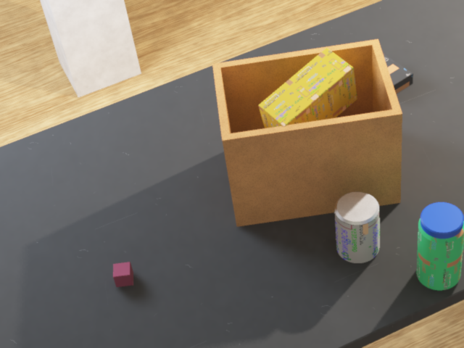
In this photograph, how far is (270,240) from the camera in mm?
1721

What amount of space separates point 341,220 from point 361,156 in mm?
128

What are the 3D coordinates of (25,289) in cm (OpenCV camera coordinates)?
(-36.5, 20.5, 170.7)

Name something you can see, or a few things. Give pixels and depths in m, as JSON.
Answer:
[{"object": "cube", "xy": [123, 274], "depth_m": 1.667}, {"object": "can", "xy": [357, 227], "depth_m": 1.588}]

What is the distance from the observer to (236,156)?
1.624m

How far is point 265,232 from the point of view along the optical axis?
1.735 meters

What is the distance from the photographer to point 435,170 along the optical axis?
179.3 cm

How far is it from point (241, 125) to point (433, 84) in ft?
1.380

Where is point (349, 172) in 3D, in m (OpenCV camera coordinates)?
(0.205, -0.003, 1.677)

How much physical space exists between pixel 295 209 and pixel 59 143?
53.0 cm

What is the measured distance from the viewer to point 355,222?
158.5cm

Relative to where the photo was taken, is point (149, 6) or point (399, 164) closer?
point (399, 164)

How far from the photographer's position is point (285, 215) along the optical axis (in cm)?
174.3

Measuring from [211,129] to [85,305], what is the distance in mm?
467

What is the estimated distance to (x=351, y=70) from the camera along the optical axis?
1.638 metres

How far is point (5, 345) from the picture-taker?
1.628m

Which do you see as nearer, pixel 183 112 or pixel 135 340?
pixel 135 340
